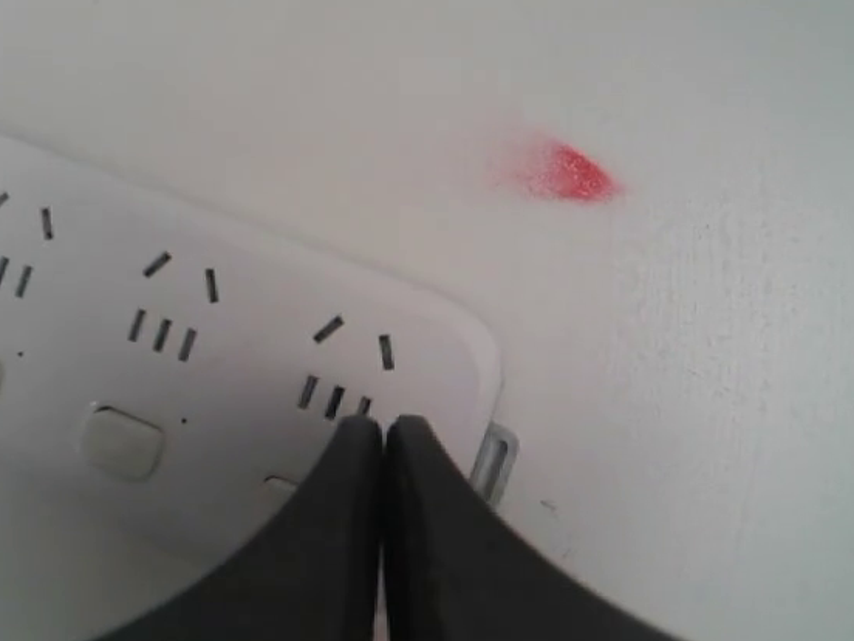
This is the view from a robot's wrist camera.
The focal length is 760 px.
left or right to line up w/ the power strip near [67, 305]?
left

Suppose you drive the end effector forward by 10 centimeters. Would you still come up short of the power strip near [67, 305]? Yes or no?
no

